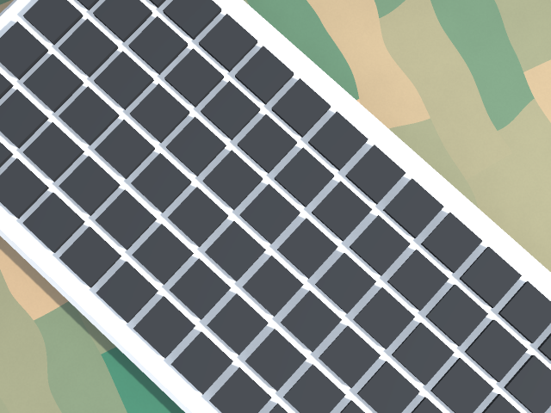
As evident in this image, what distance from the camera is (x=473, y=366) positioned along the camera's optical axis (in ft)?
1.02

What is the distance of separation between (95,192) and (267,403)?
101 millimetres

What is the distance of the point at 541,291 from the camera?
0.32 metres

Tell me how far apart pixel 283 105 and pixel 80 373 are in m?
0.13

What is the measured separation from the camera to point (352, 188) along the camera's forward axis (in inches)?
12.66

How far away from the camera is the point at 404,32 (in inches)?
13.59

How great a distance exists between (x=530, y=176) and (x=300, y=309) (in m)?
0.11

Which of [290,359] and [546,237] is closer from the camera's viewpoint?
[290,359]

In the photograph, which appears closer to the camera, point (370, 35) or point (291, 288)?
point (291, 288)

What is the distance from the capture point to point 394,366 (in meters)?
0.31

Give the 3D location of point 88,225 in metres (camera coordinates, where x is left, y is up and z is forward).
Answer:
(0.070, -0.007, 0.319)

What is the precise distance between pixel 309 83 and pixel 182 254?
8.1 cm

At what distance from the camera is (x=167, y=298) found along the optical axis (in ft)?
1.03

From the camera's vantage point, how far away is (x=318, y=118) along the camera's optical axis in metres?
0.32

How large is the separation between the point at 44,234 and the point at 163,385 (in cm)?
7.1

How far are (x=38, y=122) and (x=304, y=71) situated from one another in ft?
0.34

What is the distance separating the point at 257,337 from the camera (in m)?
0.31

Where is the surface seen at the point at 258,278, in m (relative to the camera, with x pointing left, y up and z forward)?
(0.006, -0.026, 0.313)

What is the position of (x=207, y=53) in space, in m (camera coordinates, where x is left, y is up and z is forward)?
(0.026, 0.059, 0.329)

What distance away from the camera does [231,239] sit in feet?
1.03
